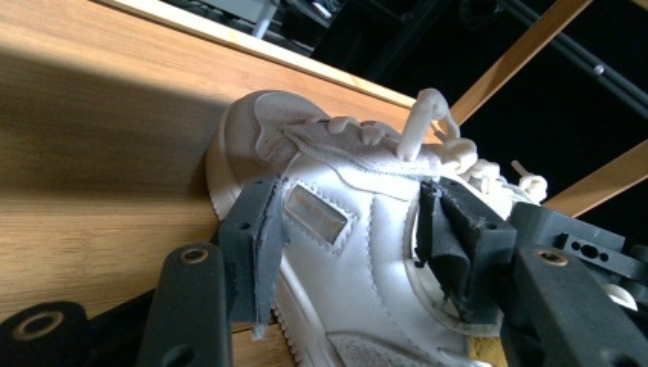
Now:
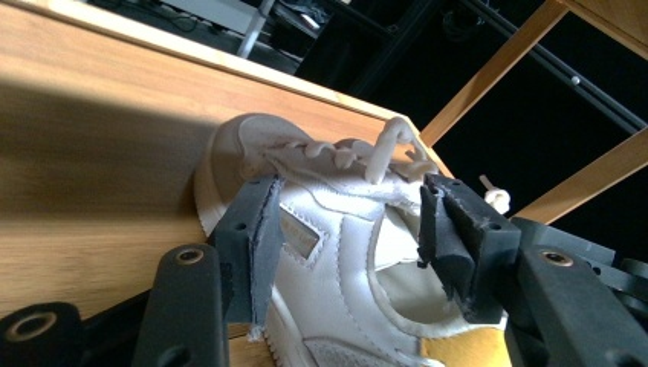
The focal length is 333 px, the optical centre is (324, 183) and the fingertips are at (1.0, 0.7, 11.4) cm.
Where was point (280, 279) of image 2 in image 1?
[300, 266]
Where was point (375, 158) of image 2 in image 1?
[408, 131]
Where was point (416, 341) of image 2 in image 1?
[463, 340]
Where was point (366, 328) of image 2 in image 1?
[402, 323]
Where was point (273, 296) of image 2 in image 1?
[292, 285]
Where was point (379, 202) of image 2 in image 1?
[414, 181]
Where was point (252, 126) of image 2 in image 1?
[269, 102]
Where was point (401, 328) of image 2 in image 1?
[445, 324]
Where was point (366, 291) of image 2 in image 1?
[402, 281]
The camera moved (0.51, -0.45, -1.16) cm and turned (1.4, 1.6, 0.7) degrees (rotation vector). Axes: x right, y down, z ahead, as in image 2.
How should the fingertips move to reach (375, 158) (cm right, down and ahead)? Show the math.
In image 1: (408, 131)
Lens distortion: small
With the camera's turn undone = (408, 131) rotated by (-1.4, -1.6, -0.7) degrees = (397, 139)
Shift in x = 397 - 375 = 22 px
Pixels from centre = 397 - 324 = 73 px
Depth = (focal length * move right - pixels from centre * move ahead) / shift = (333 * 0.51 - 73 * (-1.16)) / 22 = (169.83 - (-84.68)) / 22 = 254.51 / 22 = 11.6 cm
Right of the camera = (x - centre x) * depth / focal length = (375 - 324) * 11.6 / 333 = 1.8 cm
Down from the camera = (y - centre y) * depth / focal length = (158 - 183) * 11.6 / 333 = -0.9 cm
Offset = (right, down, depth) - fingertips = (1.8, -0.9, 11.6) - (1.0, 0.7, 11.4) = (0.8, -1.6, 0.2) cm
Between the fingers? maybe
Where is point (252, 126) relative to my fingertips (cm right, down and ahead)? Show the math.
In image 1: (269, 102)
Lens distortion: small
With the camera's turn undone = (269, 102) rotated by (-1.4, -1.6, -0.7) degrees = (259, 111)
Shift in y = 111 - 126 = -15 px
Pixels from centre = 111 - 183 = -72 px
Depth = (focal length * move down - pixels from centre * move ahead) / shift = (333 * (-0.45) - (-72) * (-1.16)) / (-15) = (-149.85 - 83.52) / (-15) = -233.37 / (-15) = 15.6 cm
Right of the camera = (x - centre x) * depth / focal length = (252 - 324) * 15.6 / 333 = -3.4 cm
Down from the camera = (y - centre y) * depth / focal length = (126 - 183) * 15.6 / 333 = -2.7 cm
Offset = (right, down, depth) - fingertips = (-3.4, -2.7, 15.6) - (1.0, 0.7, 11.4) = (-4.4, -3.4, 4.2) cm
Between the fingers? no
